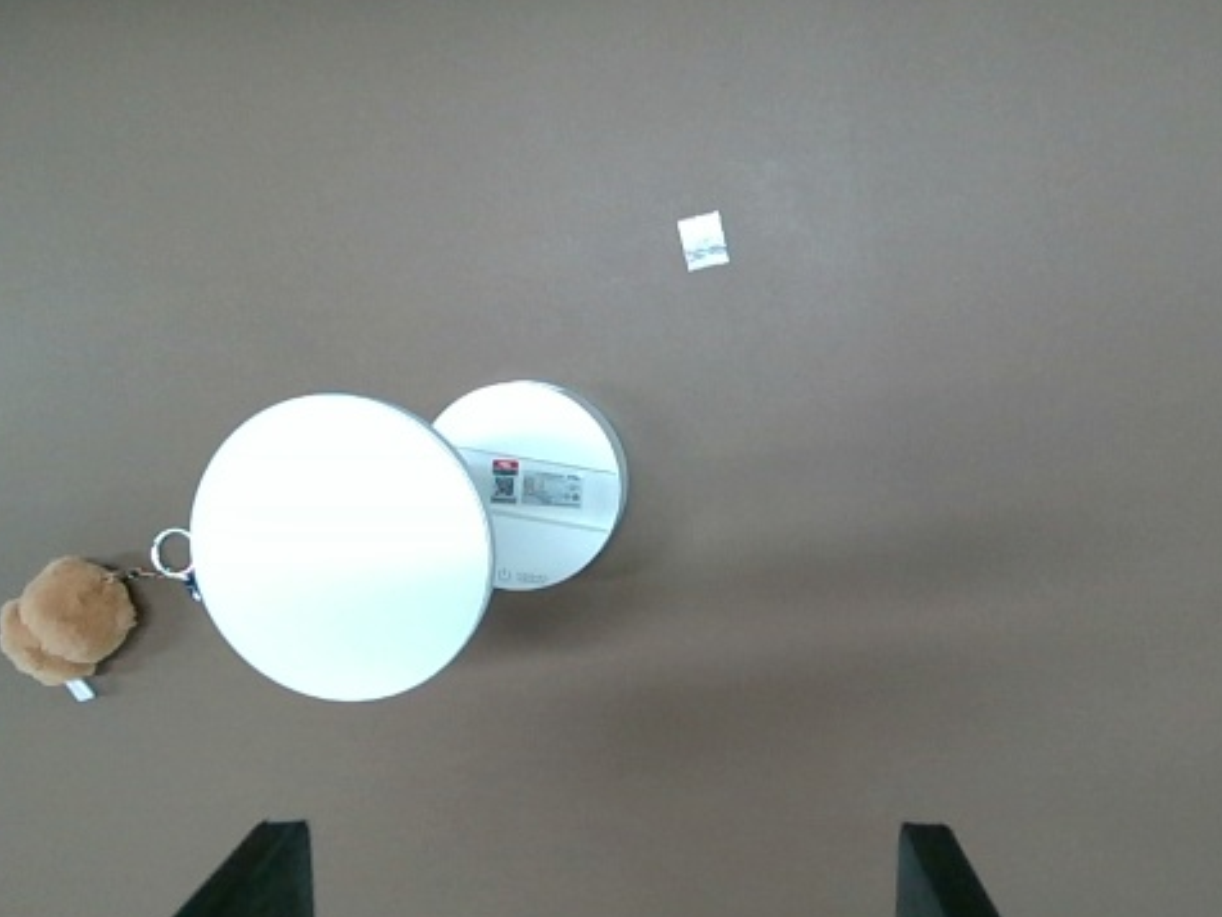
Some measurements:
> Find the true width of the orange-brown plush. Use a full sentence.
The physical width of the orange-brown plush comes out to 3.1 in.
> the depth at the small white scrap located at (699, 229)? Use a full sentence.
The small white scrap located at (699, 229) sits 22.4 in from the camera.
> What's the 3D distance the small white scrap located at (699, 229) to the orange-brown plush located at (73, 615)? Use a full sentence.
The direct distance between the small white scrap located at (699, 229) and the orange-brown plush located at (73, 615) works out to 16.9 in.
